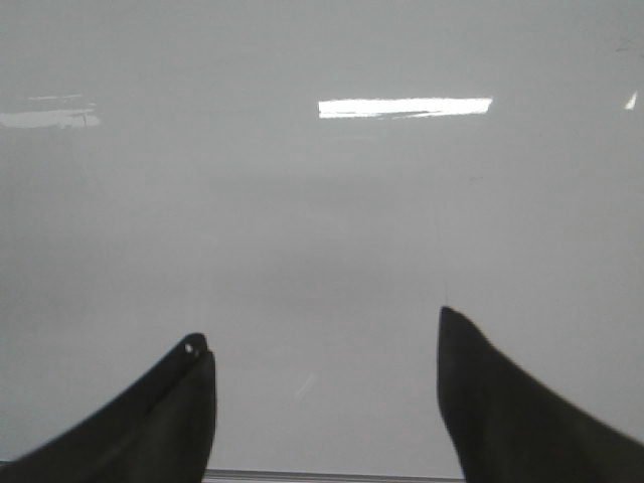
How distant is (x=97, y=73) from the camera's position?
377mm

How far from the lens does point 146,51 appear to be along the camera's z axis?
0.37 m

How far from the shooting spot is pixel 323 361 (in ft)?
1.33

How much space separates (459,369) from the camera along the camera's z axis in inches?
3.98

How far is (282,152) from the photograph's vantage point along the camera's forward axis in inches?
14.75

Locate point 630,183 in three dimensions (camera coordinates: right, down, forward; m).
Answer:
(0.225, -0.033, 0.361)

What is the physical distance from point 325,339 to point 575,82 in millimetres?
264

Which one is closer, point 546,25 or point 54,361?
point 546,25

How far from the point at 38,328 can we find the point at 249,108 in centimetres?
26.0

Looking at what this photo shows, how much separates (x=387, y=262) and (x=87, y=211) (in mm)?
243

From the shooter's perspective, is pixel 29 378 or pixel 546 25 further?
pixel 29 378

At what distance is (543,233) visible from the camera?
372 millimetres

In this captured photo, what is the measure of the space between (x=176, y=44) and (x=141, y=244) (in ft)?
0.51

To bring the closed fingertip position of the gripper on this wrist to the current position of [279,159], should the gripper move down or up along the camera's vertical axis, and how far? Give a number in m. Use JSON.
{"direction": "up", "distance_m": 0.085}

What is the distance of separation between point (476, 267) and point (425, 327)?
0.06 m

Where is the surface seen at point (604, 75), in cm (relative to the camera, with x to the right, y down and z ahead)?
(19.8, -10.7, 34.7)

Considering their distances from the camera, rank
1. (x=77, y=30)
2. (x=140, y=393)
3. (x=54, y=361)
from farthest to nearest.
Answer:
(x=54, y=361)
(x=77, y=30)
(x=140, y=393)

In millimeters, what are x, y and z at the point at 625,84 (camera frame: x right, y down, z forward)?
(213, -101, 347)

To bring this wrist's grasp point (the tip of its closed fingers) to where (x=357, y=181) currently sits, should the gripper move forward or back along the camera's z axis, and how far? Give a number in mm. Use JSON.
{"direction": "forward", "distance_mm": 258}

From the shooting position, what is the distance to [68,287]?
1.355 ft

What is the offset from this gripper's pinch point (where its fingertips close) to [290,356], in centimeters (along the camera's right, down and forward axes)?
(-2.6, 7.2, 29.1)

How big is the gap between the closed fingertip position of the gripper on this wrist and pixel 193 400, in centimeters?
3.3

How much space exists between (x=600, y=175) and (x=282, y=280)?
248 millimetres

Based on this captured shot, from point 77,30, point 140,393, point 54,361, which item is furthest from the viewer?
point 54,361

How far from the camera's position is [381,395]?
40.8cm

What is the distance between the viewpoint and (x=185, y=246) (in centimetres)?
39.6
